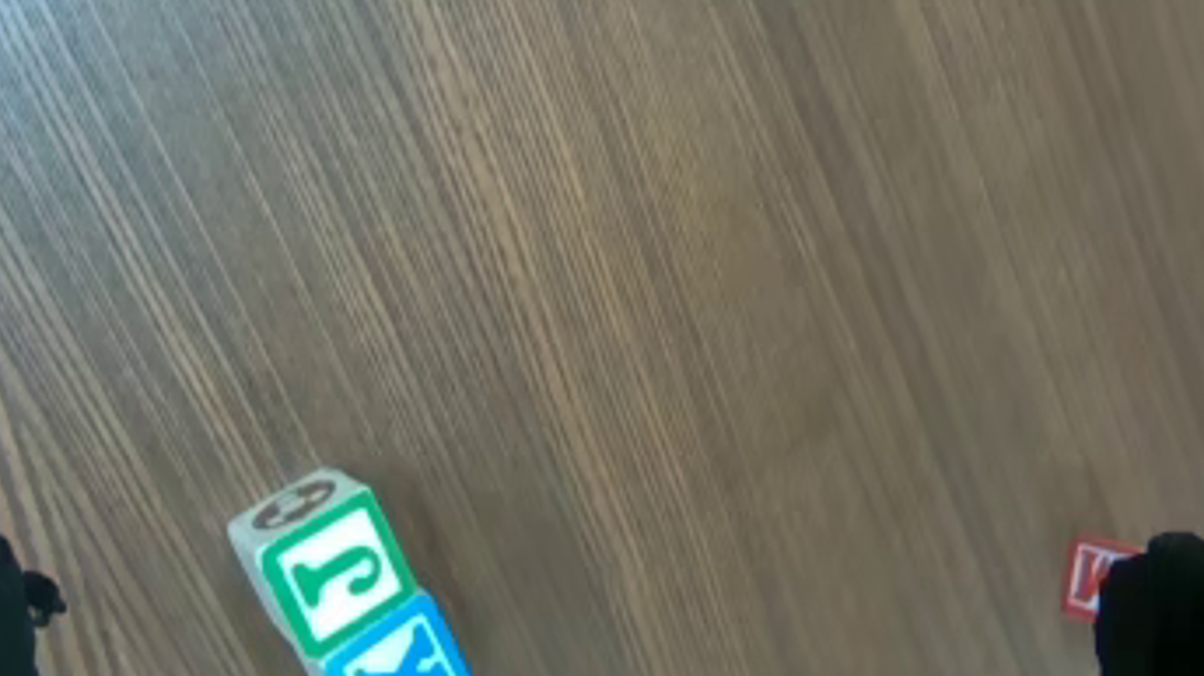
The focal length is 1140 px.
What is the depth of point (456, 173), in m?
0.31
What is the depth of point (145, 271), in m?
0.27
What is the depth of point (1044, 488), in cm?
42.5
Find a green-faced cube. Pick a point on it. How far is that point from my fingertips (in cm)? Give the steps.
Where the fingertips would meet: at (575, 595), depth ≈ 9.5 cm
Green-faced cube: at (316, 544), depth ≈ 25.8 cm
Forward = object depth - fingertip depth = 25.8 - 9.5 = 16.3 cm
Right of the fingertips ≈ -6.0 cm
Down from the fingertips ≈ 4.6 cm
Straight-line distance = √(forward² + right² + down²) = √(16.3² + (-6.0)² + 4.6²) = 18.0 cm
